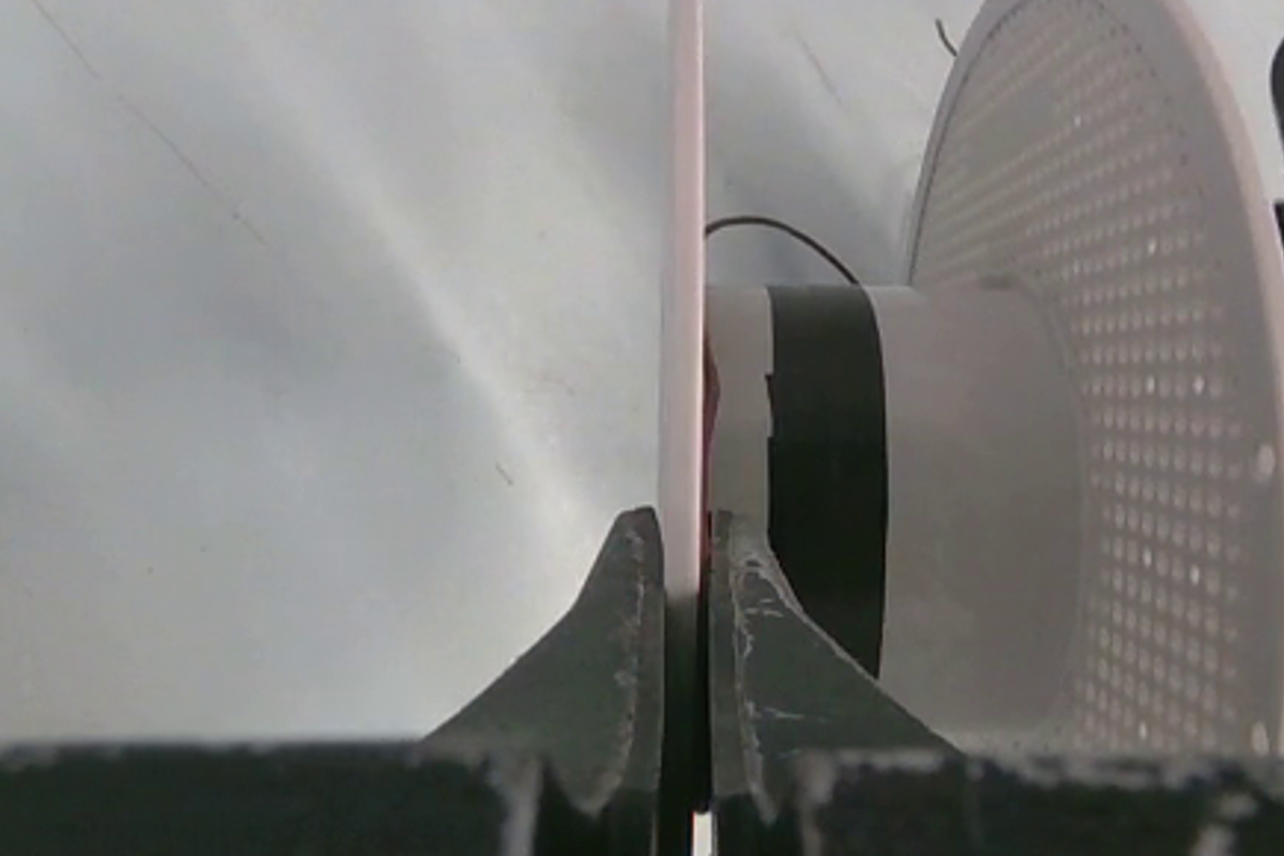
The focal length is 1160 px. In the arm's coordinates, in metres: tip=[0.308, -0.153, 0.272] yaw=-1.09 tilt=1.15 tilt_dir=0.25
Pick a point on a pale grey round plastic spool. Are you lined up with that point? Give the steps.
Pale grey round plastic spool: at (1093, 193)
Going straight down, the gripper lands at: (343, 588)
Gap right in the picture ≈ 0.060 m
Gap up in the picture ≈ 0.049 m
Picture right, in the arm's axes = (cos(yaw), sin(yaw)) = (cos(-1.09), sin(-1.09)) = (0.462, -0.887)
Picture up, in the arm's axes = (-sin(yaw), cos(yaw)) = (0.887, 0.462)
Move = gap right · picture right + gap up · picture up = 0.060 · (0.462, -0.887) + 0.049 · (0.887, 0.462) = (0.071, -0.031) m
New position = tip + move = (0.308, -0.153) + (0.071, -0.031) = (0.379, -0.184) m
Distance to move = √(0.071² + (-0.031)²) = 0.077 m
Lined up (within 0.02 m)? 0.077 ≥ 0.02, so no
